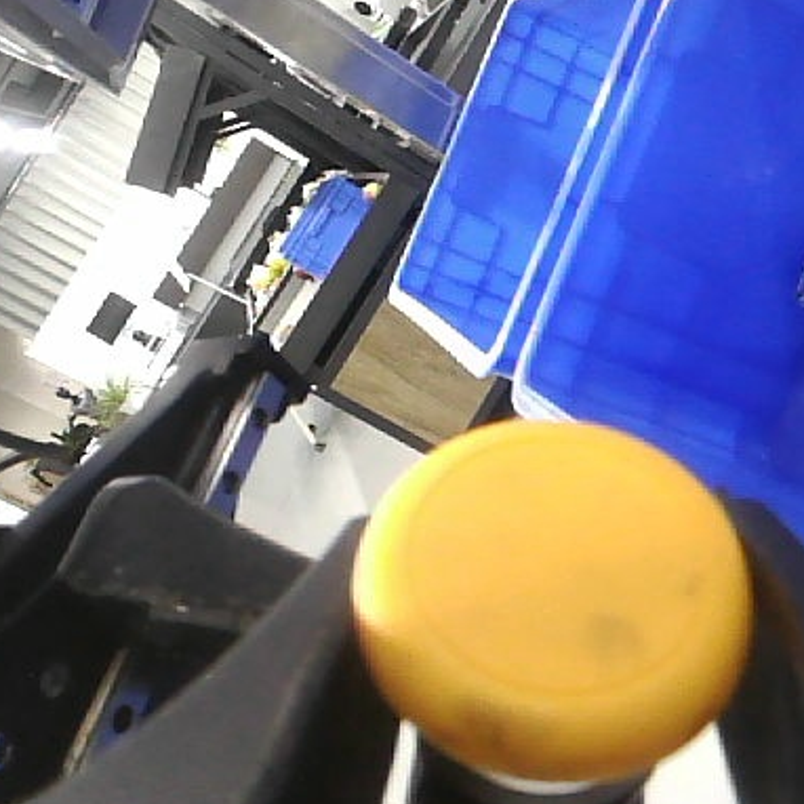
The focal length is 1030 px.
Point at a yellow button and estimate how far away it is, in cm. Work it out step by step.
Location: (550, 584)
Endpoints: (354, 600), (750, 600)
Apparent size = 750 - 354 = 396 px
Actual size: about 3.5 cm
Distance = focal length * actual size / apparent size = 1030 * 3.5 / 396 = 9.1 cm
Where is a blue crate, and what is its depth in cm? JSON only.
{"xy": [493, 226], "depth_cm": 99.1}
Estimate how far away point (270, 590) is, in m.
0.172
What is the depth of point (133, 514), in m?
0.172
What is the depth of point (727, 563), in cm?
9.2
